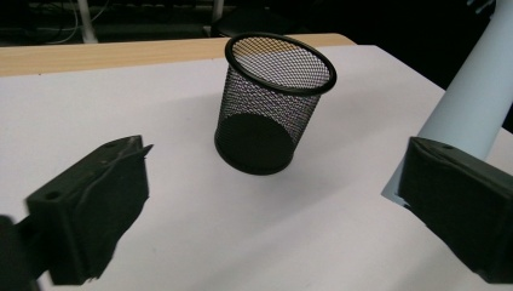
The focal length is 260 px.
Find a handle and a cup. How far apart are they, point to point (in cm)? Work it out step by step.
Handle: pixel (478, 91), depth ≈ 11.6 cm
Cup: pixel (272, 102), depth ≈ 18.8 cm
Gap in the image plane ≈ 8.7 cm
Depth gap = 18.8 − 11.6 = 7.2 cm
Total distance = √(gap in the image plane² + depth gap²) = √(8.7² + 7.2²) = 11.3 cm
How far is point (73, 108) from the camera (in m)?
0.25
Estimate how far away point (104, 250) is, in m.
0.07
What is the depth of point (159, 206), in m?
0.20
